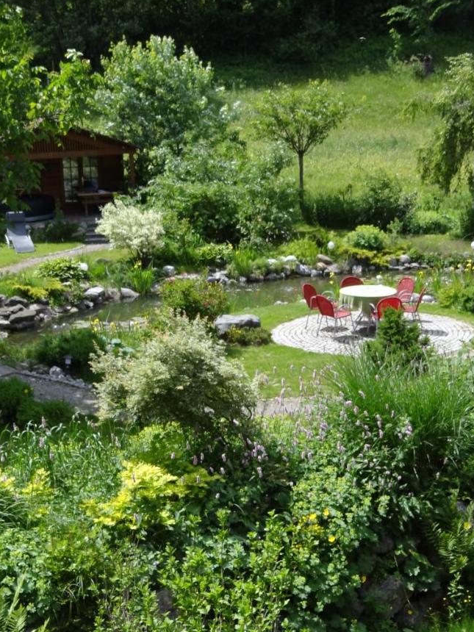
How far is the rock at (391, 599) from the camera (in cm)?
626.2
